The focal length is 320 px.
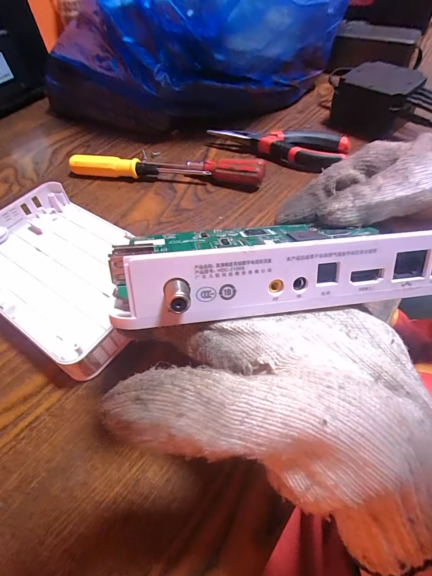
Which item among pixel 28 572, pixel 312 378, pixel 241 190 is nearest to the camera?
pixel 312 378

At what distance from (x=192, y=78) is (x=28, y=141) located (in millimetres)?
230

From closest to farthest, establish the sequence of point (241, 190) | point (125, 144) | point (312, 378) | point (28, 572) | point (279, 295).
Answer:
point (312, 378)
point (279, 295)
point (28, 572)
point (241, 190)
point (125, 144)

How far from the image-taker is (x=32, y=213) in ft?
1.021

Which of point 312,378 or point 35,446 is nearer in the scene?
point 312,378

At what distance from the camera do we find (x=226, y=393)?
3.89 inches

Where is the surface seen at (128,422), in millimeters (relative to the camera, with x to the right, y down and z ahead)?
(-25, 38, 91)

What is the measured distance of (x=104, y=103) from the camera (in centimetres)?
40.7

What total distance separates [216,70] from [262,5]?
3.01 inches

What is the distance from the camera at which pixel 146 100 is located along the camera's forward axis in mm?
370

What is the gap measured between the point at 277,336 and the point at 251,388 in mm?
30

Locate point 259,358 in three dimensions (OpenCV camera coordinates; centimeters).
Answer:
(1.6, 2.6, 11.9)

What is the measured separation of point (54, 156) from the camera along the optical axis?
0.388m

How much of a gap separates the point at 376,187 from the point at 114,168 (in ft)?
0.856

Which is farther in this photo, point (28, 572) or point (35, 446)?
point (35, 446)

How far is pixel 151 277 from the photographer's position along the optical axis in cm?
11.9

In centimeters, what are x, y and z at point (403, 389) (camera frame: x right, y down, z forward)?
(7.3, 4.0, 12.4)

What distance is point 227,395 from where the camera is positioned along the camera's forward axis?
99mm

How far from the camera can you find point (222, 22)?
0.312 metres

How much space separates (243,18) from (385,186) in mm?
234

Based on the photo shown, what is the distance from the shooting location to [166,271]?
0.392ft

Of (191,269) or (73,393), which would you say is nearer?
(191,269)
